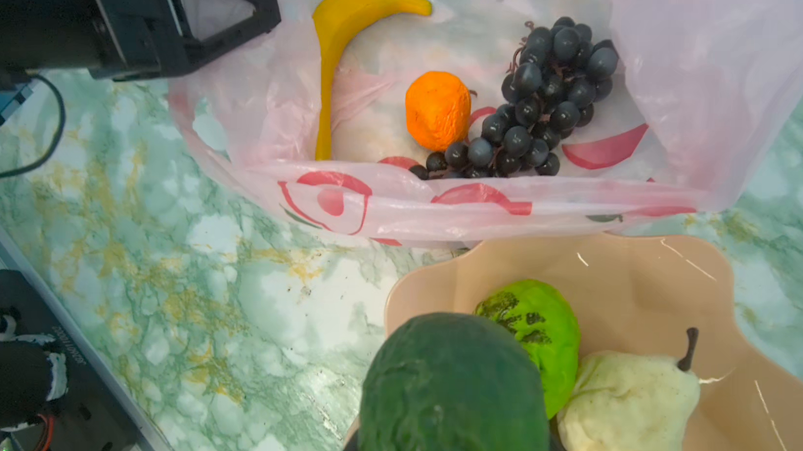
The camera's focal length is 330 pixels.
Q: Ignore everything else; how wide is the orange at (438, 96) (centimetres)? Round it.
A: roughly 5 centimetres
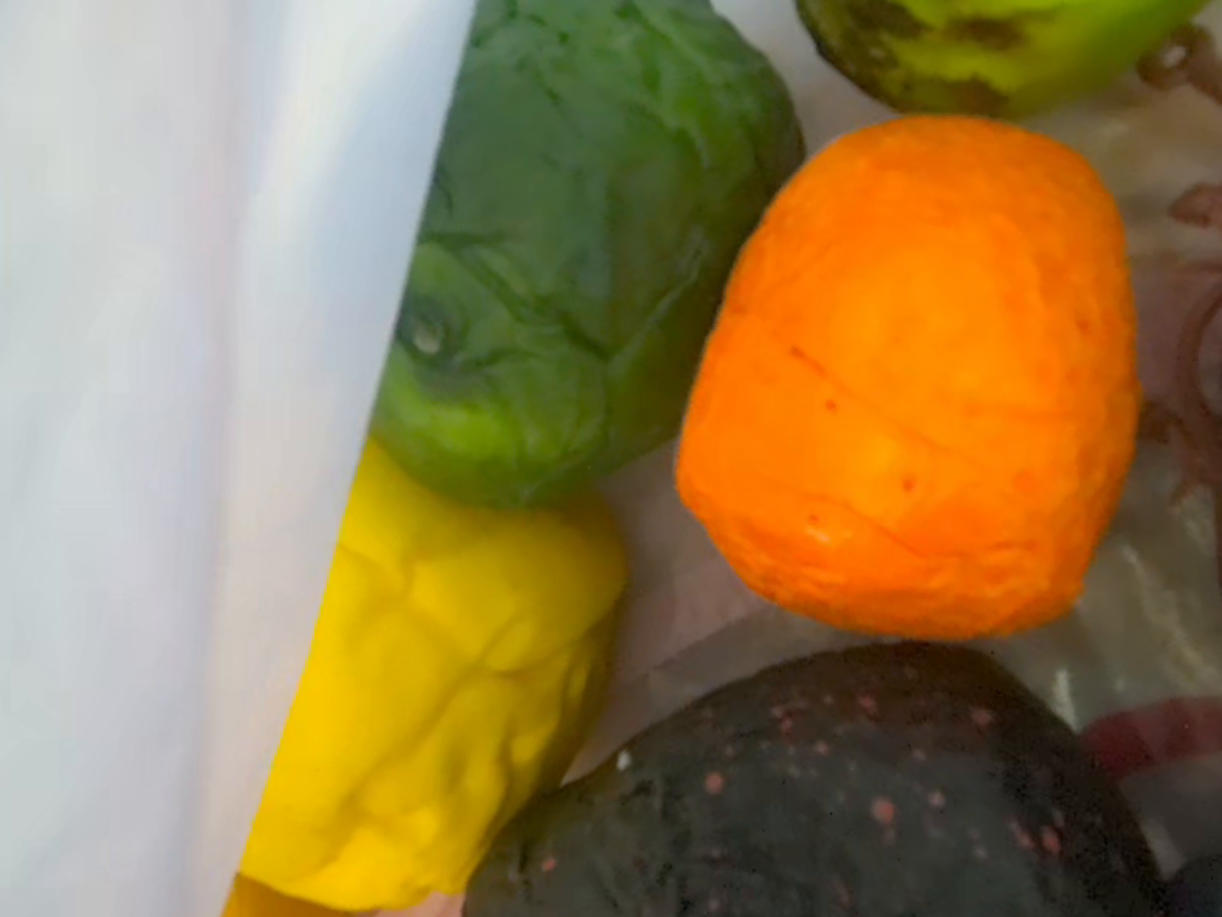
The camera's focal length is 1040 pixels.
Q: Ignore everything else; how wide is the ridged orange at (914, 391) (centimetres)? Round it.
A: roughly 4 centimetres
